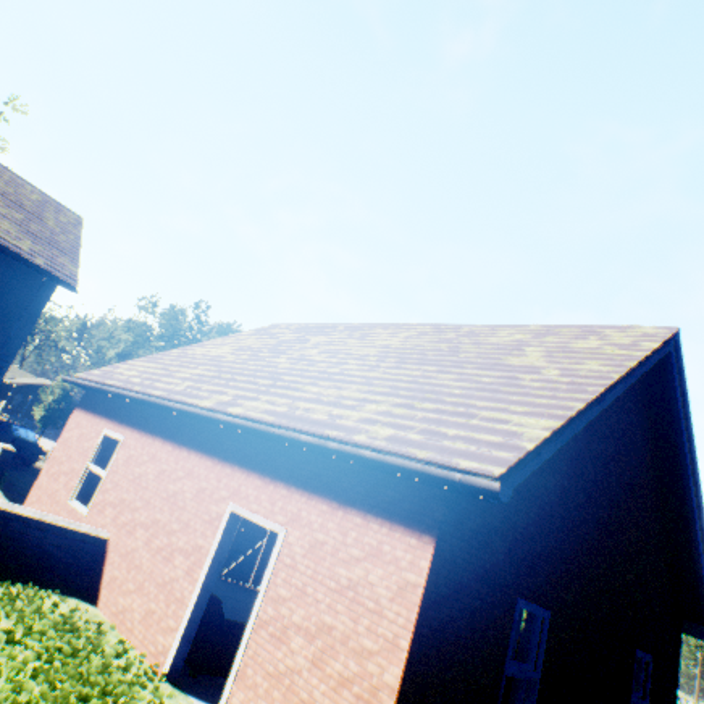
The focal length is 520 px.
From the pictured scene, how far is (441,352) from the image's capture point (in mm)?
10439

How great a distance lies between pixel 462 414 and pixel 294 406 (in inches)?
99.2

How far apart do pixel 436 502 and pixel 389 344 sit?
20.7 feet

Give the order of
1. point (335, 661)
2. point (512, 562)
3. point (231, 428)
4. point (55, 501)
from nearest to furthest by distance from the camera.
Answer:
1. point (335, 661)
2. point (512, 562)
3. point (231, 428)
4. point (55, 501)

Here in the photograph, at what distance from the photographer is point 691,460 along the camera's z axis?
11.1 m

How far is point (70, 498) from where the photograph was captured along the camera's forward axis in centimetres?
1039

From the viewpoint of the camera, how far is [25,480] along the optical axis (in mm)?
19967

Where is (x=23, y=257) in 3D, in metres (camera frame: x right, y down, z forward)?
(-12.46, -3.53, 17.87)

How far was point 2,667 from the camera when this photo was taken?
497cm

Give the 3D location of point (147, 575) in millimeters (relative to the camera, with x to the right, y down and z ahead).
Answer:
(-3134, 3366, 7915)

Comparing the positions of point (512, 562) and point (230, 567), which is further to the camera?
point (230, 567)

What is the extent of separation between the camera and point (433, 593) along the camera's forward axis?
18.3 feet

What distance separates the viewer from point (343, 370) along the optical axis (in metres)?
9.91

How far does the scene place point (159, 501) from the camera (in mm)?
8570

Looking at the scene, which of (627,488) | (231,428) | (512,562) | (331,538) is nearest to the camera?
(331,538)

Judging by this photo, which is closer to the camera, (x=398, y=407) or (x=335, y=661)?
(x=335, y=661)

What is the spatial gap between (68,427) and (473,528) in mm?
10095

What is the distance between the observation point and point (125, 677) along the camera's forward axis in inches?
243

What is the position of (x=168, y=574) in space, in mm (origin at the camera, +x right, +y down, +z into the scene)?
(-2713, 3215, 7656)

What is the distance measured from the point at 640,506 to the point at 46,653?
990 centimetres

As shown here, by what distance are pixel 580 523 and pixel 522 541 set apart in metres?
1.90

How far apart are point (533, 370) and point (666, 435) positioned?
171 inches

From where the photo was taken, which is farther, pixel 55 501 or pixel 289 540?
pixel 55 501
